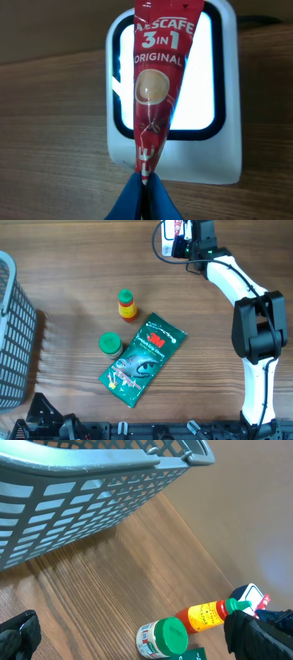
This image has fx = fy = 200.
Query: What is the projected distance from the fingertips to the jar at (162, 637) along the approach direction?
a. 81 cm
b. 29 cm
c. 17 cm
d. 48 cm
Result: c. 17 cm
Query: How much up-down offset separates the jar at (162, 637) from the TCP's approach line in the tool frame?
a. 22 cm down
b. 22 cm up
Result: a. 22 cm down
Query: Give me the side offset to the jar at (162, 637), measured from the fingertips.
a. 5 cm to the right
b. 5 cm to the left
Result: a. 5 cm to the right
